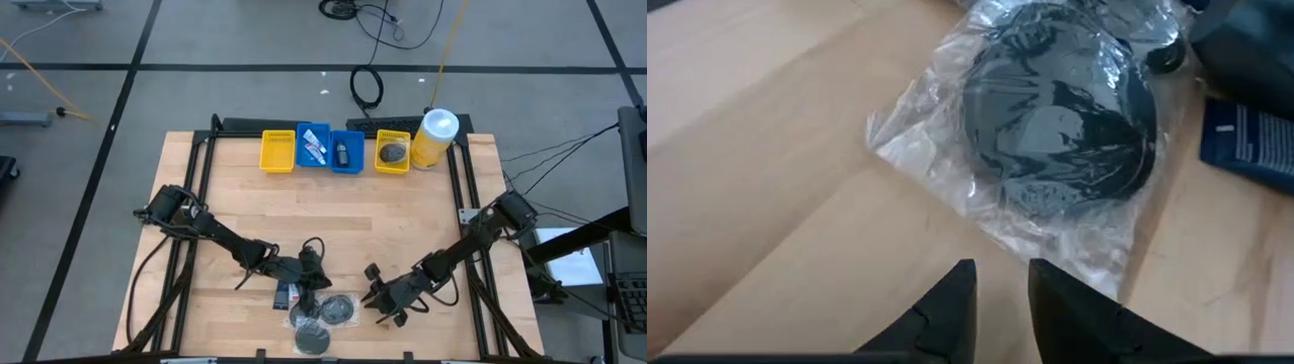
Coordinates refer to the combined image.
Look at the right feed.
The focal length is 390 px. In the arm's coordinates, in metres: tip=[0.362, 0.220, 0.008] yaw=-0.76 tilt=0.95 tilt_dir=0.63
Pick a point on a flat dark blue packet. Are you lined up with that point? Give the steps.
Flat dark blue packet: at (1279, 142)
Spot straight below the gripper: (994, 283)
Error right in the image ≈ 0.131 m
Error up in the image ≈ 0.074 m
Image right, in the arm's axes = (cos(yaw), sin(yaw)) = (cos(-0.76), sin(-0.76)) = (0.725, -0.689)
Image up, in the arm's axes = (-sin(yaw), cos(yaw)) = (0.689, 0.725)
Move = error right * image right + error up * image up = 0.131 * (0.725, -0.689) + 0.074 * (0.689, 0.725) = (0.146, -0.037) m
New position = tip + move = (0.362, 0.220) + (0.146, -0.037) = (0.508, 0.183) m
Distance to move = sqrt(0.146^2 + (-0.037)^2) = 0.151 m
Lined up (within 0.02 m)? 0.151 >= 0.02, so no
